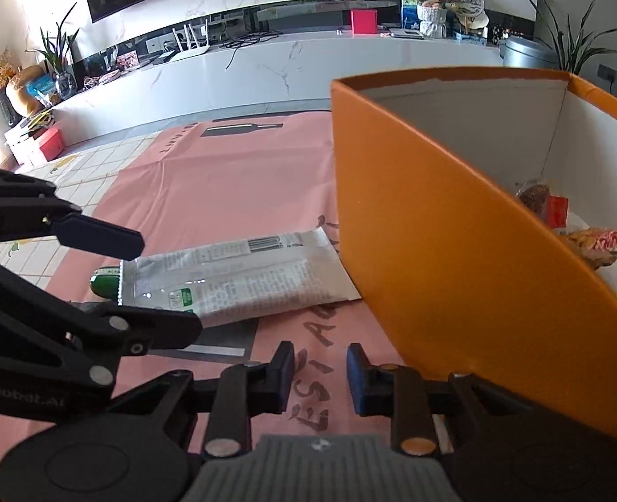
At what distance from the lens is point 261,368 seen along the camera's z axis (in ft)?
0.315

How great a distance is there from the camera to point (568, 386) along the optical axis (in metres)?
0.058

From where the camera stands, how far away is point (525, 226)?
63mm

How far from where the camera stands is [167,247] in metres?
0.244

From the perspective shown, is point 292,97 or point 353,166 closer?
point 353,166

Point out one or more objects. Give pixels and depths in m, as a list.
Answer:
- orange box (451, 257): 0.096 m
- green sausage (104, 284): 0.199 m

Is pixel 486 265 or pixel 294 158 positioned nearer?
pixel 486 265

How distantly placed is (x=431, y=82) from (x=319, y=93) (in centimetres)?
147.1

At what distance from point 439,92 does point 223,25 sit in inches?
69.33

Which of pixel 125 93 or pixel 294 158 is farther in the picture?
pixel 125 93

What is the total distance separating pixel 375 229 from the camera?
14.3 cm

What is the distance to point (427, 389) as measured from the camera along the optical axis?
84 mm

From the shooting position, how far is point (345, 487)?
0.141 ft

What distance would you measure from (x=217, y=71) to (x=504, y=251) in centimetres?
165.9

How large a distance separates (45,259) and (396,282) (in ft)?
1.068

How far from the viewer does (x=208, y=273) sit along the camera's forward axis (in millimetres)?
179

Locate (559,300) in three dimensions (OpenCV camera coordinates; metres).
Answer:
(0.055, 0.010, 0.058)

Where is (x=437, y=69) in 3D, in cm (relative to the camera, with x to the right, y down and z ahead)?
(6.5, -9.5, 14.5)
